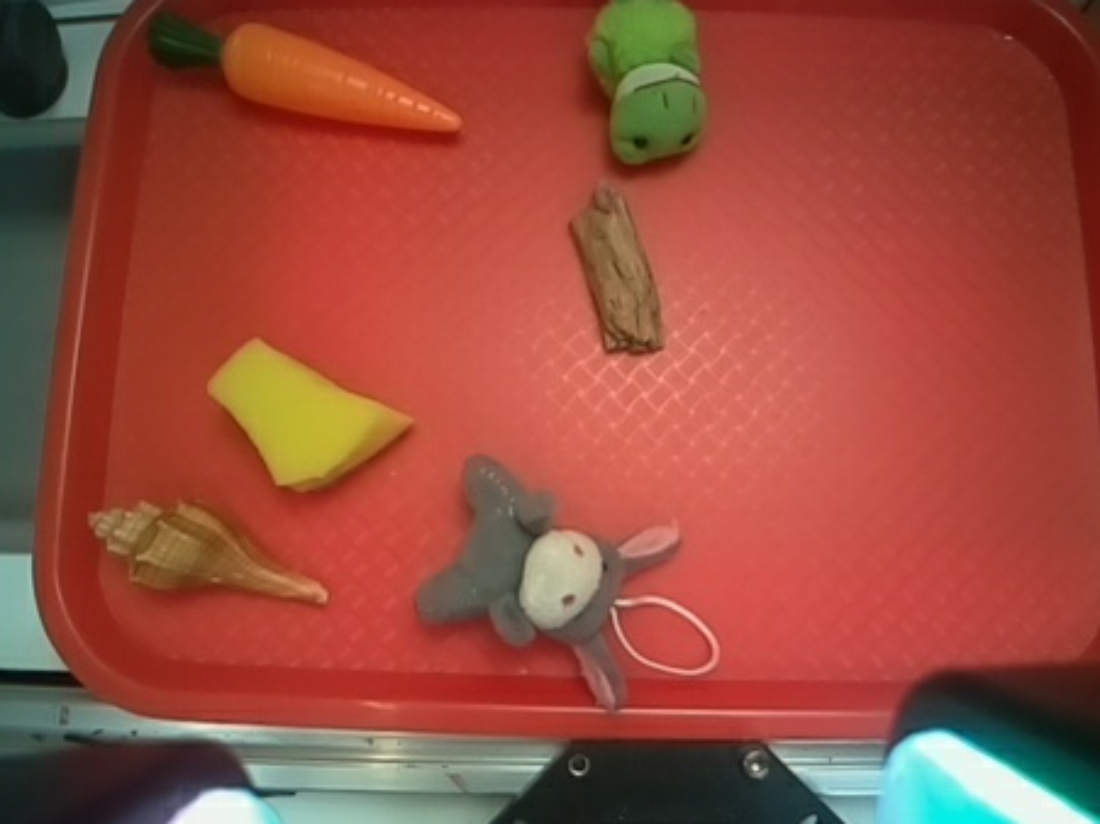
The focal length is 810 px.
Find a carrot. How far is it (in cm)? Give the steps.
Pixel: (328, 79)
Opposite edges: (292, 110), (316, 43)
Size in pixels = sqrt((316 - 292)^2 + (110 - 43)^2) = 71 px
True size ≈ 2.6 cm
Depth = focal length * true size / size in pixels = 810 * 2.6 / 71 = 29.7 cm
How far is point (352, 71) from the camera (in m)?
0.295
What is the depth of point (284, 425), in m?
0.268
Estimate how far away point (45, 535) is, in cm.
27.7
